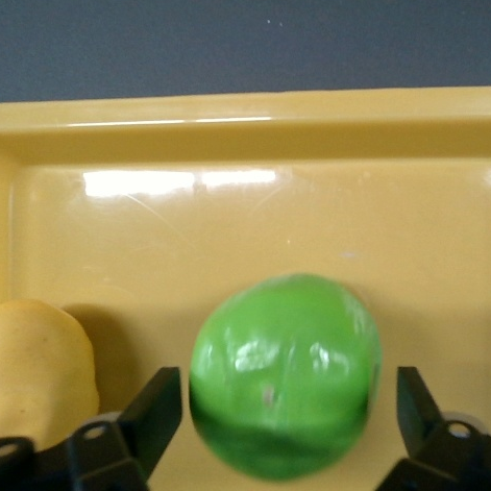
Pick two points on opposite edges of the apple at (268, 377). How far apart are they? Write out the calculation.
Actual span ≈ 6.5 cm
Opposite edges: (190, 377), (377, 377)
Span in the image = 377 - 190 = 187 px
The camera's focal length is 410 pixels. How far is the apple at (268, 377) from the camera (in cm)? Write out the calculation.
Distance from the camera = focal length × actual span / span in the image = 410 × 6.5 / 187 = 14.3 cm
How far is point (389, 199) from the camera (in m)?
0.195
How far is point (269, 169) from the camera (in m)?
0.200
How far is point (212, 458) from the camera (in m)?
0.202
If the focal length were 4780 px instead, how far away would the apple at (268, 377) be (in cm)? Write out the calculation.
Distance from the camera = focal length × actual span / span in the image = 4780 × 6.5 / 187 = 166.1 cm
